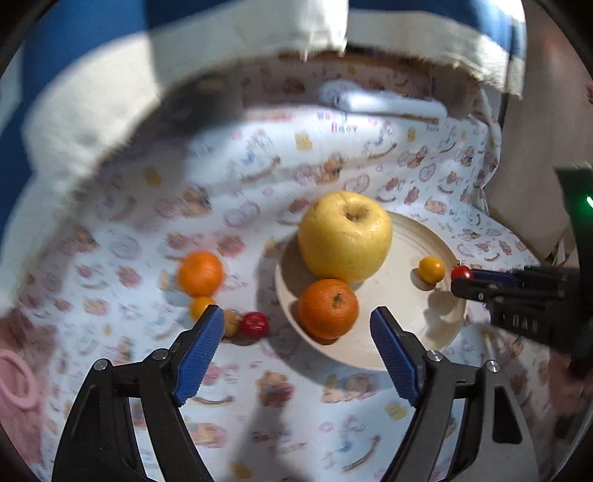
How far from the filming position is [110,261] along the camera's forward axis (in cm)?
18.9

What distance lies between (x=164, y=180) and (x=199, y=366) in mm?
151

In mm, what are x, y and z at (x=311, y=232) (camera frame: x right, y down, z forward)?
(14, -13, 190)

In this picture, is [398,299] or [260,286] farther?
[260,286]

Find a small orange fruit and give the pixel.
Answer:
[200, 306]

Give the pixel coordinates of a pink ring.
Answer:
(16, 378)

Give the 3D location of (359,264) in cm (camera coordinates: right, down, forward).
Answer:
(5.2, 1.4, 18.1)

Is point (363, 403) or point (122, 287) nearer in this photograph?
point (363, 403)

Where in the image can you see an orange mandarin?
(328,309)

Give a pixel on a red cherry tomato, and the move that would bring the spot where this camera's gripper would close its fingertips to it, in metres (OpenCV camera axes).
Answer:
(460, 273), offset (0.152, -0.011, 0.038)

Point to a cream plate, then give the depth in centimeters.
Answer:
[433, 334], 17.1 centimeters

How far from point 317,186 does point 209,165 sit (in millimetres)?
110

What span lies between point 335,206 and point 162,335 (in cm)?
21.2

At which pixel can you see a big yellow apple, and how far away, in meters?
(344, 235), 0.176 meters

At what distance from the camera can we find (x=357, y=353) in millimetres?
170

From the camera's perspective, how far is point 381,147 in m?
0.21

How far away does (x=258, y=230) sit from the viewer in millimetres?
245

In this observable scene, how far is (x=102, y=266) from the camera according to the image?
18.7 centimetres

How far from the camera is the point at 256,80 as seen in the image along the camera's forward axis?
23.2cm

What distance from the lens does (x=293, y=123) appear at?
0.18 m

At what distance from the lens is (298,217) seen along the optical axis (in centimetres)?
25.8

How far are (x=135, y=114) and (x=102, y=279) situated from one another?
21.9 centimetres

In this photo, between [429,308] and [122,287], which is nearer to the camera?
[429,308]
